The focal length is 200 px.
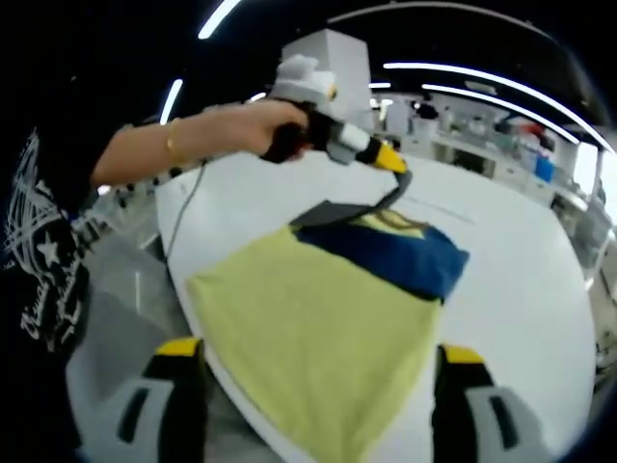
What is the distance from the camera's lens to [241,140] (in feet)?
0.587

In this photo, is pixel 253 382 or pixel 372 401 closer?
pixel 372 401

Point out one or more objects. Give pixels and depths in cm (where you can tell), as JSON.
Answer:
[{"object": "yellow-and-navy garment", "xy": [328, 318], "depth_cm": 24.7}, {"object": "white table", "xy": [521, 289]}]

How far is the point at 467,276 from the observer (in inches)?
10.63

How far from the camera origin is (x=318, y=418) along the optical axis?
148 millimetres

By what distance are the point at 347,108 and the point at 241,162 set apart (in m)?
2.195

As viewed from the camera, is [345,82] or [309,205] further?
[345,82]

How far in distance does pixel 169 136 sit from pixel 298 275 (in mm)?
264

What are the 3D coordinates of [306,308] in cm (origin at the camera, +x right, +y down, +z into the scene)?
(-1.4, 7.7, 26.3)

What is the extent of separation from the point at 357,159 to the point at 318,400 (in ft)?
0.876

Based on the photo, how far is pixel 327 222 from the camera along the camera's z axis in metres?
0.419

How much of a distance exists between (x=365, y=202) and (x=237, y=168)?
0.851 meters

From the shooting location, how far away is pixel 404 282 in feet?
0.895

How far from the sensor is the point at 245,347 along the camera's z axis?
21.9 centimetres

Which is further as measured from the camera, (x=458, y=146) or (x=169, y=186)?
(x=458, y=146)

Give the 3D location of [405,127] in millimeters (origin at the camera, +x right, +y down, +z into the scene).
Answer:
(1078, -1498, 1967)

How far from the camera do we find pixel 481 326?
0.195 metres

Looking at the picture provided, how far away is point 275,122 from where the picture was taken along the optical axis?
17.8cm
